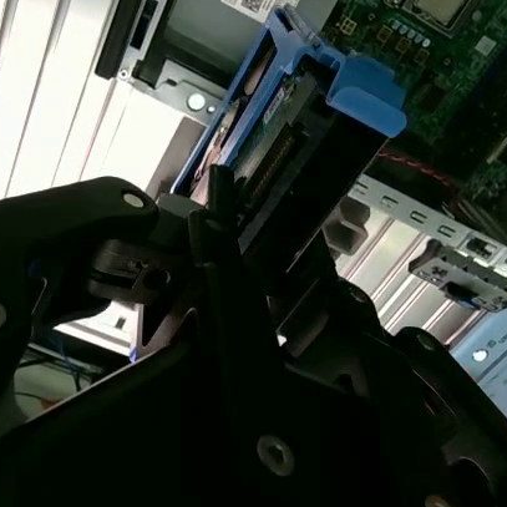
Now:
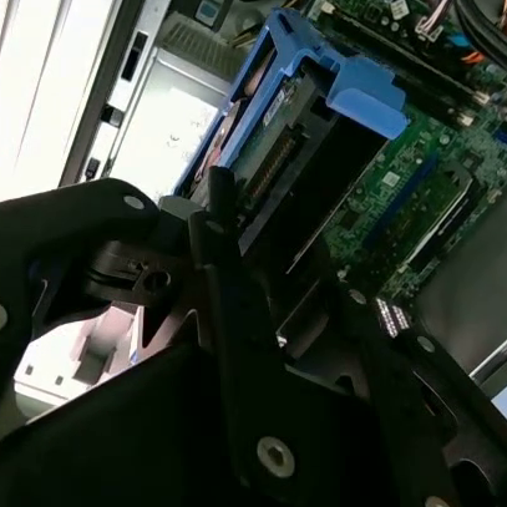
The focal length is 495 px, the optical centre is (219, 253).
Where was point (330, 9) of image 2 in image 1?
out of view
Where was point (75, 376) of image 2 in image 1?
hidden
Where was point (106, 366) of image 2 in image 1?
hidden
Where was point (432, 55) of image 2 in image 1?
out of view
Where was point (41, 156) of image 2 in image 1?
[79, 26]
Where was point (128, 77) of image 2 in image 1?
out of view
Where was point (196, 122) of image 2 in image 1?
out of view
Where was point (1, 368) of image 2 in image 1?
on the gripper
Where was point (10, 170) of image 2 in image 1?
[43, 44]
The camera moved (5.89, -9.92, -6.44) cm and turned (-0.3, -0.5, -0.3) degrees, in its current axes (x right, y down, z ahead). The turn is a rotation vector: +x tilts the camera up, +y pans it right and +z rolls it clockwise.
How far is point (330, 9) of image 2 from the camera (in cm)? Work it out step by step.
In image 1: out of view, so can't triangulate
Depth ≈ 36.6 cm
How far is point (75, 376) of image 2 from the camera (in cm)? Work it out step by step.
In image 1: hidden, so can't triangulate
Depth ≈ 57.1 cm
